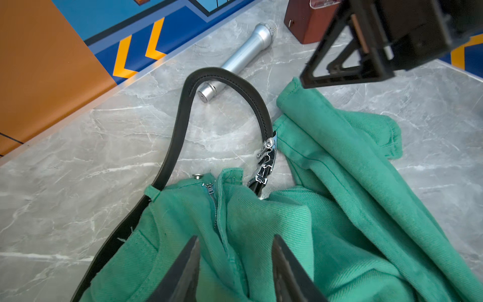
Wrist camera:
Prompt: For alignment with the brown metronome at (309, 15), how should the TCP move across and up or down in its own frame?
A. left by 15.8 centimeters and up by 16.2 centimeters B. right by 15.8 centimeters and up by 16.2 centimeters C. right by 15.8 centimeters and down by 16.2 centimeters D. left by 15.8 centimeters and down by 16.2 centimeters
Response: B

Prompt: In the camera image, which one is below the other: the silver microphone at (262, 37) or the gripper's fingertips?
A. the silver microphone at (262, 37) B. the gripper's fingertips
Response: B

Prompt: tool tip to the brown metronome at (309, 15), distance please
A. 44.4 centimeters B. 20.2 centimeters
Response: A

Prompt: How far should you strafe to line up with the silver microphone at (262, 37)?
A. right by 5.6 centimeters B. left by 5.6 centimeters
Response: A

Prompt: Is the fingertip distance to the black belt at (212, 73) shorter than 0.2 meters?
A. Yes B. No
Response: B

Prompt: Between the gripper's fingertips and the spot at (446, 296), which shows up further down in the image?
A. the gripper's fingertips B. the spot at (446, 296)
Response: B

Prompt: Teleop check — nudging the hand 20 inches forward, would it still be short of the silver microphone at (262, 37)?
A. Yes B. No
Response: B

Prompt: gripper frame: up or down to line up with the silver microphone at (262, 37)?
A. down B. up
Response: B

